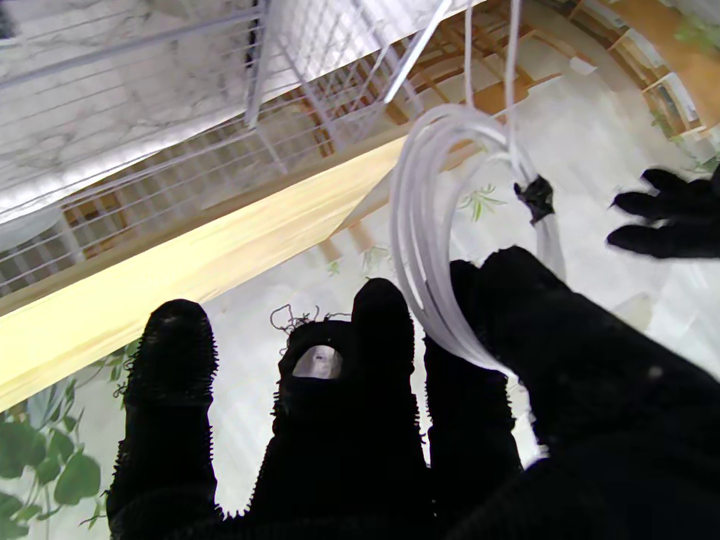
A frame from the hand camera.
The spot at pixel (32, 79) sits 302 millimeters from the camera.
The distance from the camera to the spot at pixel (59, 106) is 340 millimeters.
The camera is separated from the spot at pixel (546, 148) by 740 millimeters.
The segment joining the spot at pixel (202, 100) and the spot at pixel (32, 79) has a length of 155 millimeters.
distance from the spot at pixel (440, 55) to the spot at pixel (240, 45) is roughly 544 millimeters
The depth at the spot at pixel (240, 45) is 386 millimeters.
The camera's distance to the spot at pixel (202, 100) comes out to 433 millimeters.
The camera is separated from the spot at pixel (337, 267) by 670 millimeters.
